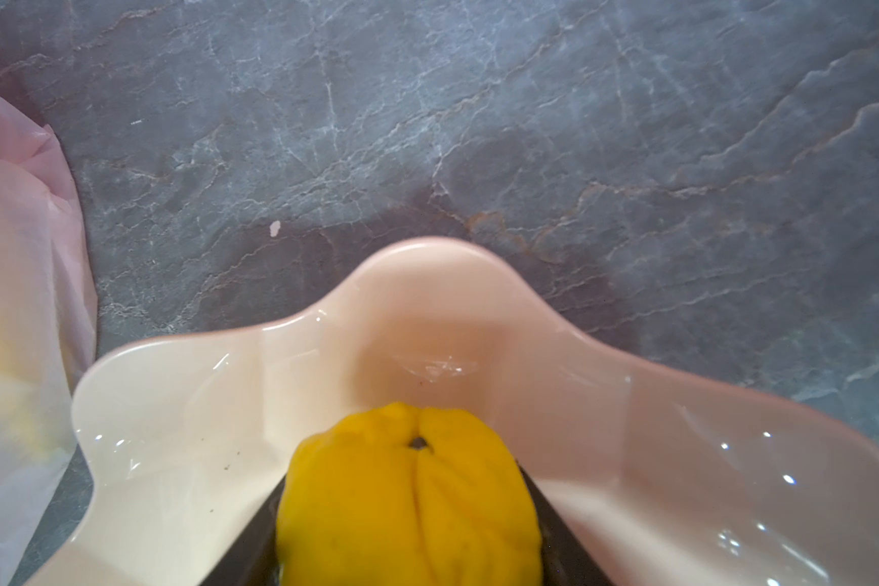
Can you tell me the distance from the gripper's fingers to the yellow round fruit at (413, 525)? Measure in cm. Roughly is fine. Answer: It measures 3 centimetres.
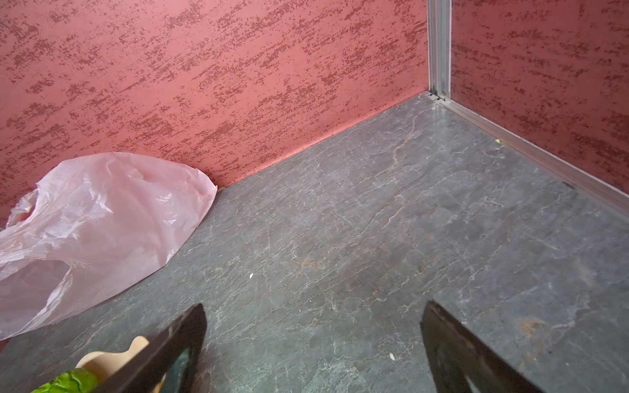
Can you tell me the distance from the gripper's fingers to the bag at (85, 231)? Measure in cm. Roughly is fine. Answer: It measures 41 centimetres.
